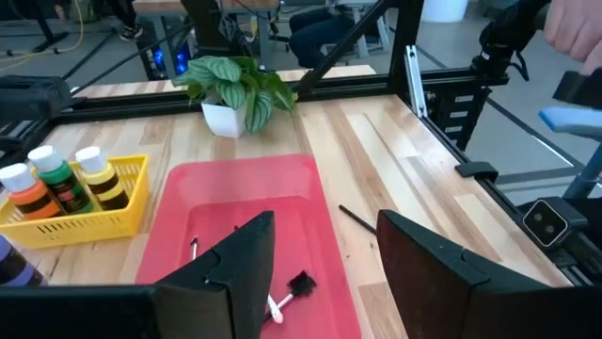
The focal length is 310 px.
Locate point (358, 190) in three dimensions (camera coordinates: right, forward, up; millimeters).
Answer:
(84, 456, -27)

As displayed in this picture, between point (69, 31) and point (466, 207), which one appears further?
point (69, 31)

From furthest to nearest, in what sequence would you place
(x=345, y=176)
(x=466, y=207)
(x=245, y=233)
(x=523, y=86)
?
(x=523, y=86)
(x=345, y=176)
(x=466, y=207)
(x=245, y=233)

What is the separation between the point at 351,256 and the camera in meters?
0.365

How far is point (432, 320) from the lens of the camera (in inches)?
2.82

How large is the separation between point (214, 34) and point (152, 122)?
0.766ft

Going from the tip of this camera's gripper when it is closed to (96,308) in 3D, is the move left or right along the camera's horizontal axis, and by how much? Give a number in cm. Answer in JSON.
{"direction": "left", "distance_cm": 3.4}

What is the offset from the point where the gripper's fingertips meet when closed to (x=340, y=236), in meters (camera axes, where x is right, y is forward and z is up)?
(0.037, 0.280, -0.063)

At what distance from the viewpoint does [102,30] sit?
424.1 centimetres

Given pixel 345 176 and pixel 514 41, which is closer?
pixel 345 176

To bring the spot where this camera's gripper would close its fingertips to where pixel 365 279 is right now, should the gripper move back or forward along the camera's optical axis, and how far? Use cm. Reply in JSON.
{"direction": "forward", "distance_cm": 23.3}

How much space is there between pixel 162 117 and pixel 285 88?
0.277 m

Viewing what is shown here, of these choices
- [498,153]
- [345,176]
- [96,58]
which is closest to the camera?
[345,176]

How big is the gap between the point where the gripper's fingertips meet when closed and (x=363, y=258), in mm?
275

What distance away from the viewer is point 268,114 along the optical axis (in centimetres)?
51.7

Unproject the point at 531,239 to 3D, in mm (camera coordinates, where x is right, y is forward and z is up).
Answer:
(287, 377, -84)

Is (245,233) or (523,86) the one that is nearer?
(245,233)

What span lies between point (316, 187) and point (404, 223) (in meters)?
0.292

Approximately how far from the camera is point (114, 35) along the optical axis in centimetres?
401.7

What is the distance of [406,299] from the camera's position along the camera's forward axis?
84 mm

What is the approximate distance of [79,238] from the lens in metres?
0.377

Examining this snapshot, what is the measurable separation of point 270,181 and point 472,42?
4.205 meters

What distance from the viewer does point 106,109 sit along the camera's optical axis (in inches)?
24.96

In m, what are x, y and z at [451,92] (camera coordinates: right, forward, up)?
(0.355, 0.726, 0.191)

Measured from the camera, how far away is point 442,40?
149.77 inches

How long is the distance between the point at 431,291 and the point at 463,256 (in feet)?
0.036

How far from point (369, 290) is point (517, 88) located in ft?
10.590
